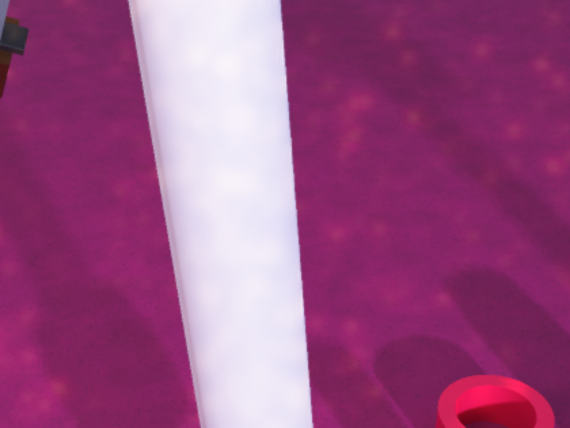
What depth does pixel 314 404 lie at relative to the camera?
2.772 feet

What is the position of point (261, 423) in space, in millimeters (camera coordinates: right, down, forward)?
(-12, 105, 406)

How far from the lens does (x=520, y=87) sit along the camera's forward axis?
1622 mm

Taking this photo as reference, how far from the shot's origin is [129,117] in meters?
1.527

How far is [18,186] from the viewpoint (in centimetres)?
129.4

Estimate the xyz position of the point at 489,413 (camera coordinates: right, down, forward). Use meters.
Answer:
(0.205, 0.200, 0.810)

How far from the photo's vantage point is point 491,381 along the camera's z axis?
31.43 inches

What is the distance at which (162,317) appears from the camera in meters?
0.986

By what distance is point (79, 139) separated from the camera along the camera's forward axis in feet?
4.745

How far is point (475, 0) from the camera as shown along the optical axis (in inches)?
85.05

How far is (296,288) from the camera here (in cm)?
39.2

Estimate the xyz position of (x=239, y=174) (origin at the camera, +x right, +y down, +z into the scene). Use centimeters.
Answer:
(-1.9, -1.6, 34.7)
